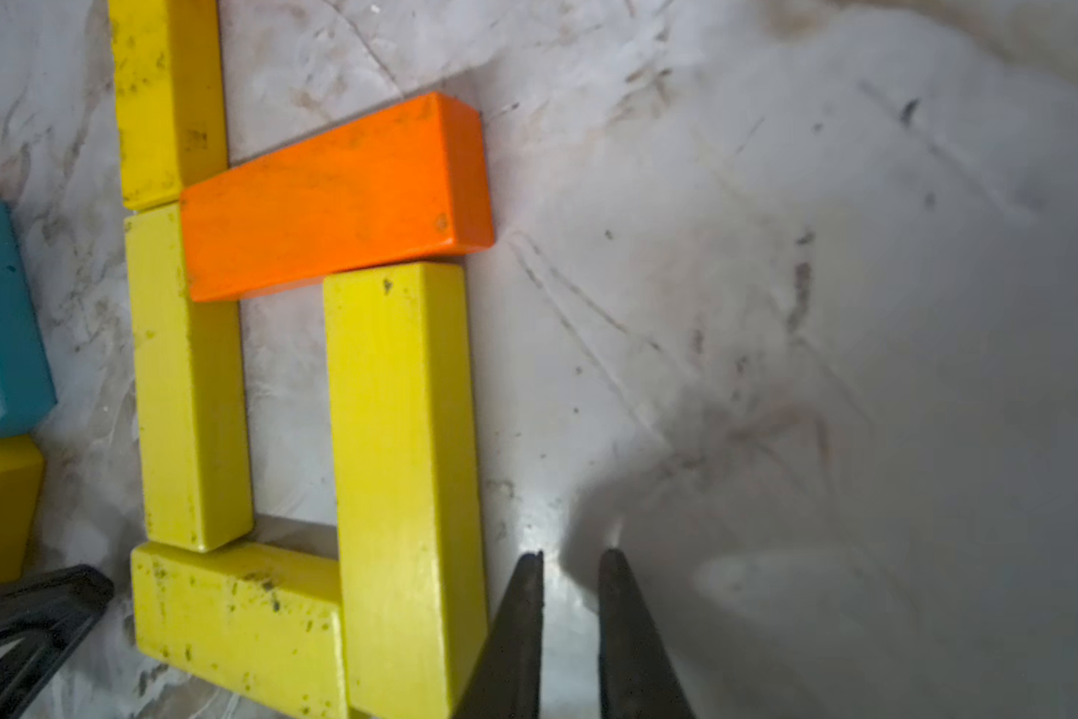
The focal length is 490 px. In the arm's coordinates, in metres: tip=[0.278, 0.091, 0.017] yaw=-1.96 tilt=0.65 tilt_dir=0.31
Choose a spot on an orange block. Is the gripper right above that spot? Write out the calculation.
Orange block: at (369, 196)
Spot straight below the gripper: (585, 568)
Offset right in the image ≈ -0.042 m
Offset up in the image ≈ 0.070 m
Image right, in the arm's axes = (cos(yaw), sin(yaw)) = (cos(-1.96), sin(-1.96)) = (-0.379, -0.925)
Image up, in the arm's axes = (-sin(yaw), cos(yaw)) = (0.925, -0.379)
Move = offset right · image right + offset up · image up = -0.042 · (-0.379, -0.925) + 0.070 · (0.925, -0.379) = (0.081, 0.012) m
Target = tip + move = (0.278, 0.091) + (0.081, 0.012) = (0.359, 0.103) m
Length of the move = √(0.081² + 0.012²) = 0.082 m
Lined up (within 0.02 m)? 0.082 ≥ 0.02, so no
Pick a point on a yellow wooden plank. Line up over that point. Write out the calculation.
Yellow wooden plank: at (164, 15)
Spot straight below the gripper: (585, 568)
Offset right in the image ≈ -0.116 m
Offset up in the image ≈ 0.121 m
Image right, in the arm's axes = (cos(yaw), sin(yaw)) = (cos(-1.96), sin(-1.96)) = (-0.379, -0.925)
Image up, in the arm's axes = (-sin(yaw), cos(yaw)) = (0.925, -0.379)
Move = offset right · image right + offset up · image up = -0.116 · (-0.379, -0.925) + 0.121 · (0.925, -0.379) = (0.156, 0.061) m
Target = tip + move = (0.278, 0.091) + (0.156, 0.061) = (0.434, 0.152) m
Length of the move = √(0.156² + 0.061²) = 0.168 m
Lined up before the move (within 0.02 m)? 0.168 ≥ 0.02, so no
